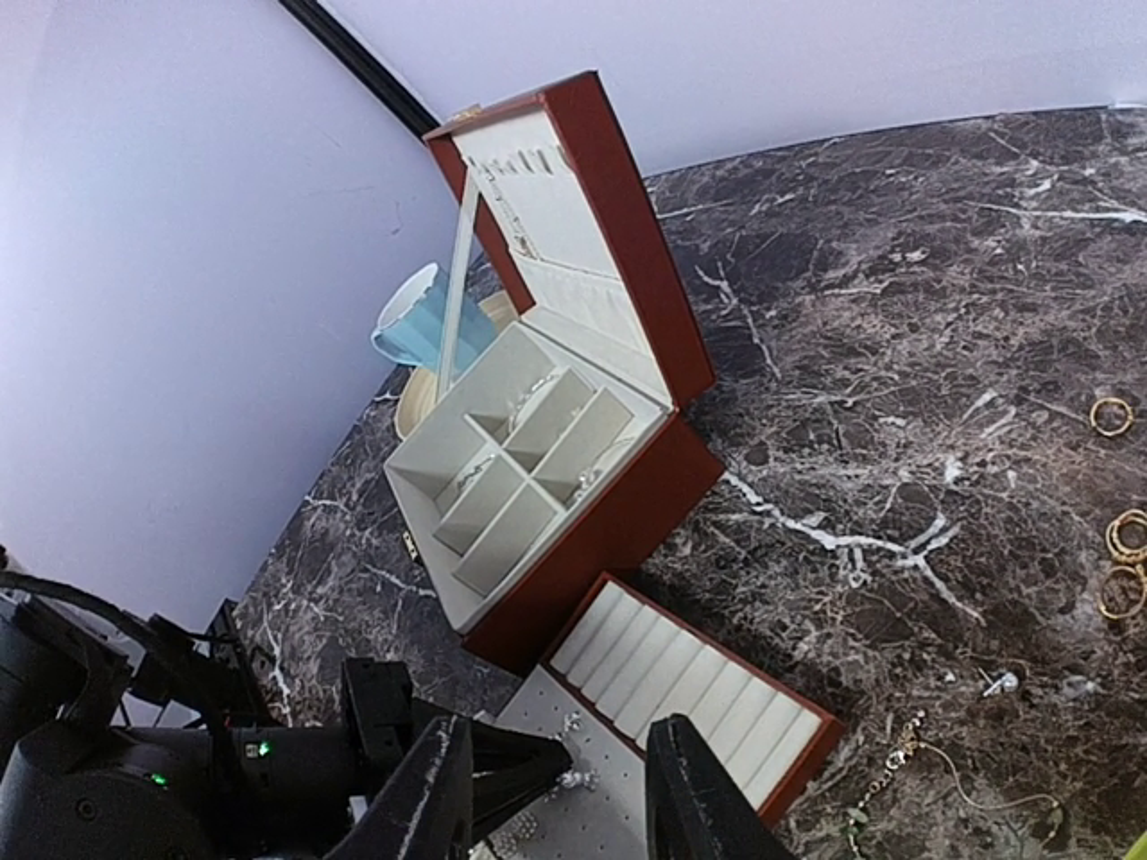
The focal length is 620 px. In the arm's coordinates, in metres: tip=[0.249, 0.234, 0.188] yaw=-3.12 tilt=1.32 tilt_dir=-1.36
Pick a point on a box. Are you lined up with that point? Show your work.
Box: at (560, 461)
Spot straight below the gripper: (833, 827)
Gap right in the picture ≈ -0.113 m
Gap up in the picture ≈ 0.249 m
Picture right, in the arm's axes = (cos(yaw), sin(yaw)) = (cos(-3.12), sin(-3.12)) = (-1.000, -0.022)
Picture up, in the arm's axes = (-sin(yaw), cos(yaw)) = (0.022, -1.000)
Move = gap right * picture right + gap up * picture up = -0.113 * (-1.000, -0.022) + 0.249 * (0.022, -1.000) = (0.118, -0.247) m
New position = tip + move = (0.249, 0.234) + (0.118, -0.247) = (0.367, -0.013) m
Distance to move = sqrt(0.118^2 + (-0.247)^2) = 0.274 m
Lined up (within 0.02 m)? 0.274 >= 0.02, so no
